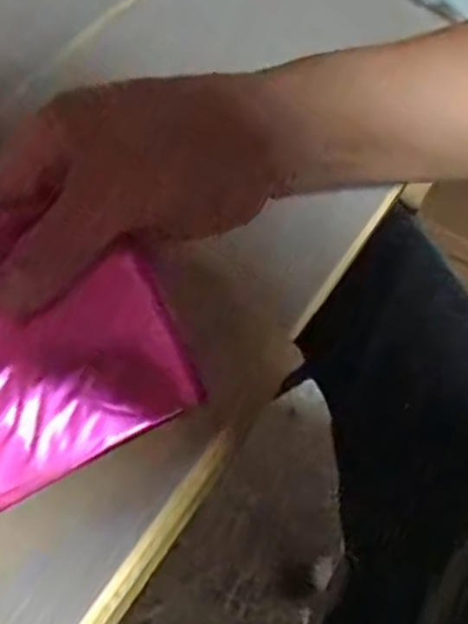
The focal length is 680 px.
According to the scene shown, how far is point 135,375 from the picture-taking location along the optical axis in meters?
0.271

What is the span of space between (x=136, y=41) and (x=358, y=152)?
29.5 cm

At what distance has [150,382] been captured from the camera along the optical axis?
272mm

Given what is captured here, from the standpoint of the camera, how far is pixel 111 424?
249 millimetres

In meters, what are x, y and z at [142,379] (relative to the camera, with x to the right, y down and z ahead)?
(-0.036, 0.026, 0.271)

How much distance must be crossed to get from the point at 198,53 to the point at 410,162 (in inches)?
10.67

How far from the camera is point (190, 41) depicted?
49.4 cm

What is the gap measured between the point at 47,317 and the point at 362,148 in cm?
14.2

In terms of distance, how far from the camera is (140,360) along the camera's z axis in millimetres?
270

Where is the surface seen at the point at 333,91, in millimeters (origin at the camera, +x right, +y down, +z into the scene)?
(39, -87, 260)

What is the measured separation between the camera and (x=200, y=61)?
1.648 feet

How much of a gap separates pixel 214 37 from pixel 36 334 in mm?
313

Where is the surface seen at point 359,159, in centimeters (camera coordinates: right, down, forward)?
(5.3, -6.4, 27.8)

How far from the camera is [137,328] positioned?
268mm

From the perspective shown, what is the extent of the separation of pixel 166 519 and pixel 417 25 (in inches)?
12.94

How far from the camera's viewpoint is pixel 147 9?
48.6 centimetres

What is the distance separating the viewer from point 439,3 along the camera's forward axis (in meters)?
0.402
